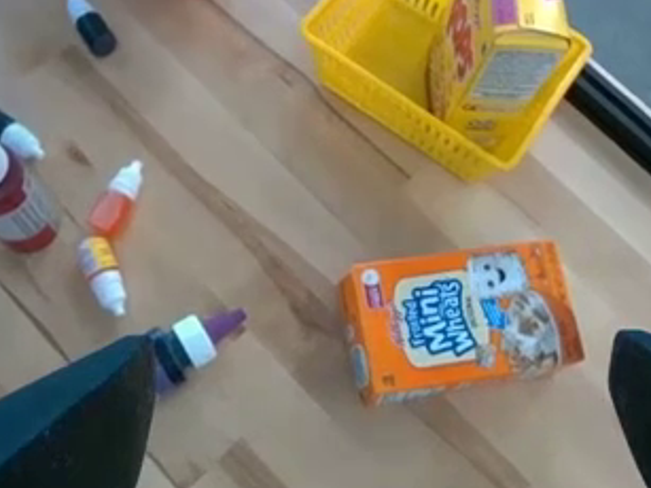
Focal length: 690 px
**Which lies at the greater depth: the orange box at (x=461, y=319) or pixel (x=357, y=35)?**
pixel (x=357, y=35)

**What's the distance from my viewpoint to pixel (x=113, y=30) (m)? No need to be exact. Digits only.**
0.47

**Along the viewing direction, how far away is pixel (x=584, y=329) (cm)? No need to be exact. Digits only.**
43

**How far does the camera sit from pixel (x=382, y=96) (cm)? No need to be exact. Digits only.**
42

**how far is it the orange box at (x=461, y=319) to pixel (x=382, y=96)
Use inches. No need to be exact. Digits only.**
6

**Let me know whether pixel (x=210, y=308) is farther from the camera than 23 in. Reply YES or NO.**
NO.

